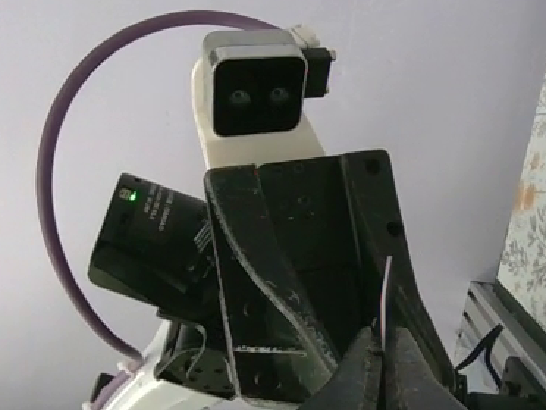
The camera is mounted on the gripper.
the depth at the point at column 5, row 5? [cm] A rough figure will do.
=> 77 cm, roughly.
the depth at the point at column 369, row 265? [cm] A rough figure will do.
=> 27 cm, roughly.
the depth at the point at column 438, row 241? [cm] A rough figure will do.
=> 80 cm, roughly.
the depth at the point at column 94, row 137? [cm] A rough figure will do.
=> 80 cm, roughly.
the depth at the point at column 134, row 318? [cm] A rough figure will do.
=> 85 cm, roughly.
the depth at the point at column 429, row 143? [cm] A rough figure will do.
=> 78 cm, roughly.
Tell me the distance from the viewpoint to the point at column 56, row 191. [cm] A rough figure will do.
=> Close to 82 cm.
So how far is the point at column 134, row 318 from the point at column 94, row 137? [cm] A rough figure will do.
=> 23 cm
